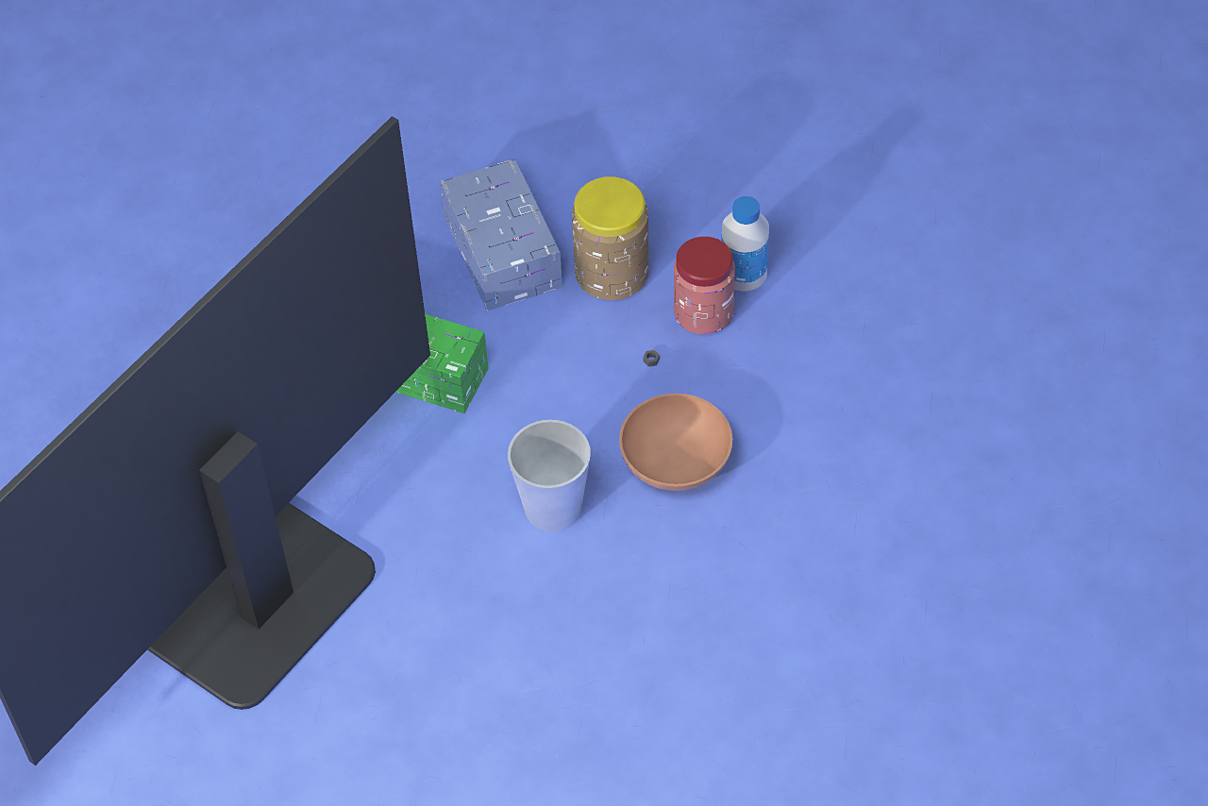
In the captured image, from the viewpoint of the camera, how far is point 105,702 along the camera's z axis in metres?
2.485

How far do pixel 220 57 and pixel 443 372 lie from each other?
0.619 meters

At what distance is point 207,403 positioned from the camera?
226.4 cm

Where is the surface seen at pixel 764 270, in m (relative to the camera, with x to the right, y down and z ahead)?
(0.182, -0.150, 2.766)

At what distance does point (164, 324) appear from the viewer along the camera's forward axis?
9.081 feet

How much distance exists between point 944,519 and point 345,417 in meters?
0.638

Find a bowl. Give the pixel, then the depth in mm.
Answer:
(676, 441), 2652 mm

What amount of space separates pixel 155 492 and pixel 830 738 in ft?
2.330

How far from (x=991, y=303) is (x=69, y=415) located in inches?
40.70

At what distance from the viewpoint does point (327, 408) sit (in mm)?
2465

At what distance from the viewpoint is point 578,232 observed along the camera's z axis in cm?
269.8

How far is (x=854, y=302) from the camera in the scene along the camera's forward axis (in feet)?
9.061

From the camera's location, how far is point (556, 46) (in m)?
3.005

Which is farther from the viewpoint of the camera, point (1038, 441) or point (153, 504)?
point (1038, 441)

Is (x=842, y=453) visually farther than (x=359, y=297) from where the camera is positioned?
Yes

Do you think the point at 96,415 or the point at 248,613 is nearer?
the point at 96,415

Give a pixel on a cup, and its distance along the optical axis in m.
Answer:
(550, 472), 2.607 m

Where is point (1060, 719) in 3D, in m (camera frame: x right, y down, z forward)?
(0.456, 0.316, 2.447)

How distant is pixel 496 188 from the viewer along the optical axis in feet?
9.145
